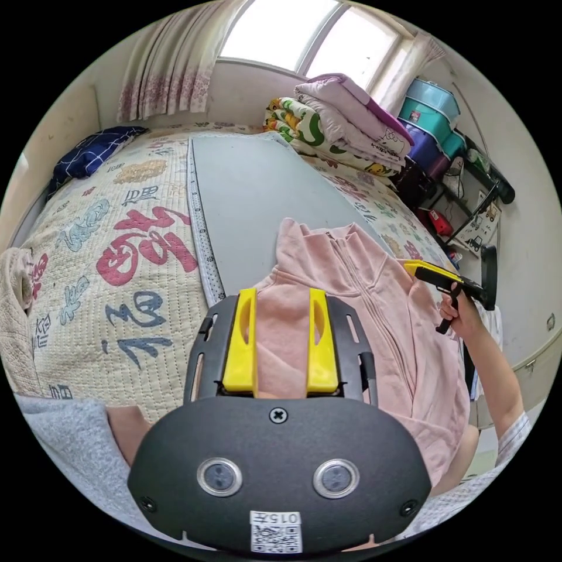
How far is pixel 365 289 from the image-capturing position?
0.325m

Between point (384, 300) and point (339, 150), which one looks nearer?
point (384, 300)

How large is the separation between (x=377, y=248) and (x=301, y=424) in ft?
1.476

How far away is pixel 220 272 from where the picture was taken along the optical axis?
0.262 meters

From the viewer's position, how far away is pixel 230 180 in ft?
1.367

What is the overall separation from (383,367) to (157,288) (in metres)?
0.423

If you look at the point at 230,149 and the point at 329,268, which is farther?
the point at 230,149

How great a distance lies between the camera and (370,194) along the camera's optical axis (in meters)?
0.804

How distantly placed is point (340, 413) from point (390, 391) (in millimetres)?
295

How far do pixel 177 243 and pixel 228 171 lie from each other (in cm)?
33.2

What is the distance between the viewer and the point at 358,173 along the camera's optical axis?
0.952 meters

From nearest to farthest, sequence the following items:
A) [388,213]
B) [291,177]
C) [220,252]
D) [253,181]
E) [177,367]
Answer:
[177,367]
[220,252]
[253,181]
[291,177]
[388,213]

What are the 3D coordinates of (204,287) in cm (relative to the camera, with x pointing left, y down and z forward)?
(13.0, 0.1, 25.6)

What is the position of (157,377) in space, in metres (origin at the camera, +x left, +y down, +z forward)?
(0.182, 0.131, 0.178)

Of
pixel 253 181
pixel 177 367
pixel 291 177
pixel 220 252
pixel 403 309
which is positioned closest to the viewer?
pixel 177 367

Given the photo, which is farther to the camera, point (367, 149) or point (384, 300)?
point (367, 149)

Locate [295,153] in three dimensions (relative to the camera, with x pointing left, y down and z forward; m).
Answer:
(-0.076, -0.755, 0.750)

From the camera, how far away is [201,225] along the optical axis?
0.309m

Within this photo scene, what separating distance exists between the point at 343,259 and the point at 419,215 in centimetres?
220.6

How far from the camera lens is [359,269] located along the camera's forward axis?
35.1cm

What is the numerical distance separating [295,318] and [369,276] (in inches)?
8.64

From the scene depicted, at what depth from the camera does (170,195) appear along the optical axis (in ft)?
1.115

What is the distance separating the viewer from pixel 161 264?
0.819ft
